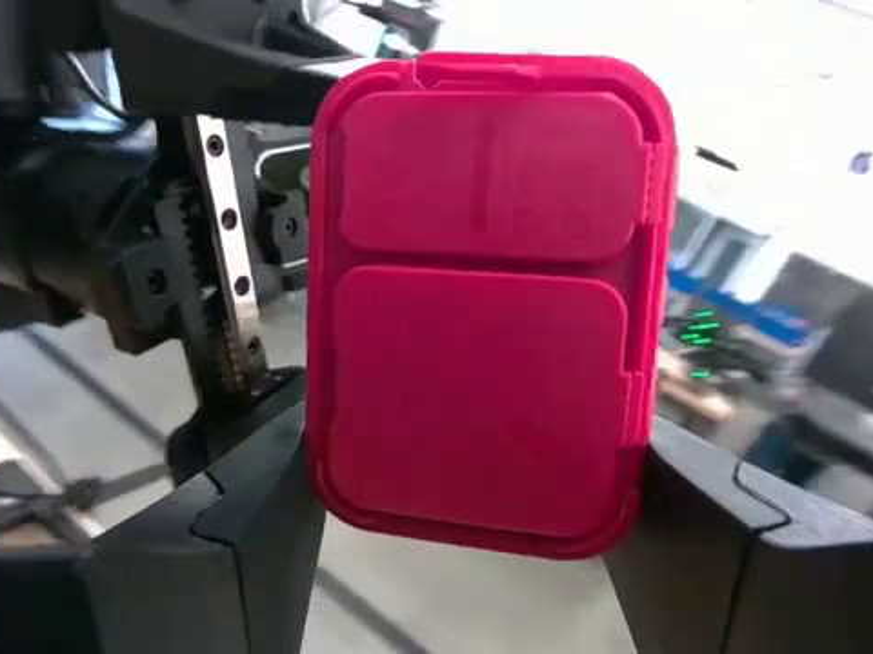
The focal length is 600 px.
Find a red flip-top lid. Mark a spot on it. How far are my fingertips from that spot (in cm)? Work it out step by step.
Where the fingertips would meet: at (465, 423), depth ≈ 10.9 cm
Red flip-top lid: at (493, 162), depth ≈ 7.6 cm
Forward = object depth - fingertip depth = 7.6 - 10.9 = -3.3 cm
Right of the fingertips ≈ 0.1 cm
Down from the fingertips ≈ -3.9 cm
Straight-line distance = sqrt(forward^2 + right^2 + down^2) = sqrt((-3.3)^2 + 0.1^2 + (-3.9)^2) = 5.1 cm
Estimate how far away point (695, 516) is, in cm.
7.4
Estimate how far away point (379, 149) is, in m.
0.078
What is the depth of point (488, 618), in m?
2.179
